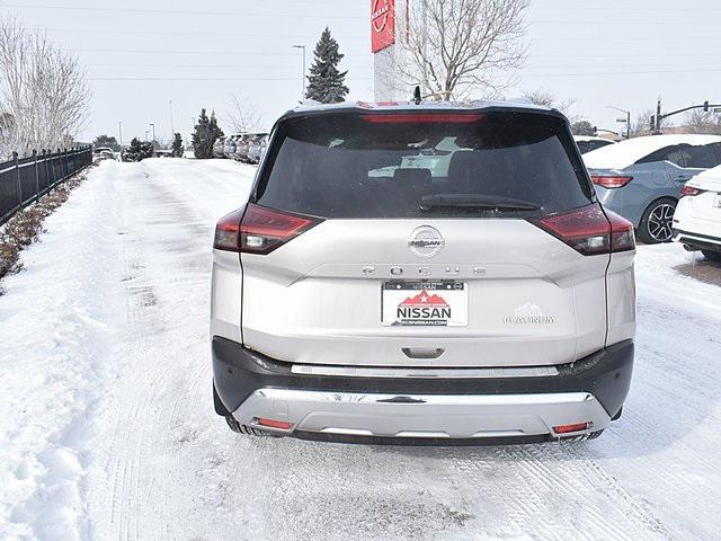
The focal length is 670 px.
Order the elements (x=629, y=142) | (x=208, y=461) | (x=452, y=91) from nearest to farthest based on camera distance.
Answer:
(x=208, y=461) → (x=629, y=142) → (x=452, y=91)

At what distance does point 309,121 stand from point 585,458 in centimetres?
218

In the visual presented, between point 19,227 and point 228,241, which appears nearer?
point 228,241

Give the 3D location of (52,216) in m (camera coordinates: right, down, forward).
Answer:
(-6.41, -1.11, 13.98)

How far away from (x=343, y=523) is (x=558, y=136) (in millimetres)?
1938

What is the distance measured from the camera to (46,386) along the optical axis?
422cm

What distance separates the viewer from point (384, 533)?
2764mm

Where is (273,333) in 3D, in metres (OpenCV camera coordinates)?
(-0.36, 0.26, 2.77)

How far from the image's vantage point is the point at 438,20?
79.9 ft

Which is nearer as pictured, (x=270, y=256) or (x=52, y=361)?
(x=270, y=256)

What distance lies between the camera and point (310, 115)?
9.87 ft

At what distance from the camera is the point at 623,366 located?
113 inches

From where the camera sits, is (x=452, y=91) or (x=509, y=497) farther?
(x=452, y=91)

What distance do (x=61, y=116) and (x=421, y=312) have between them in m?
33.7

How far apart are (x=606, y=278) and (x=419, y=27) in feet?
79.6

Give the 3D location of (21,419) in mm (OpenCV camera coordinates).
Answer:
(-1863, 822, 3695)

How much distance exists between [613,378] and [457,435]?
713 mm

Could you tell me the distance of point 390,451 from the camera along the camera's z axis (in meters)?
3.52

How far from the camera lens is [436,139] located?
294cm

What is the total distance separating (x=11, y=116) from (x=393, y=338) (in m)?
29.3

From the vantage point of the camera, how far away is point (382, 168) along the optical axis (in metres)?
2.85

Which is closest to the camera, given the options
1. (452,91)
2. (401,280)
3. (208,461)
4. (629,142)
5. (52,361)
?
(401,280)

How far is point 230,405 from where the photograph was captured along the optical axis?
2.93m
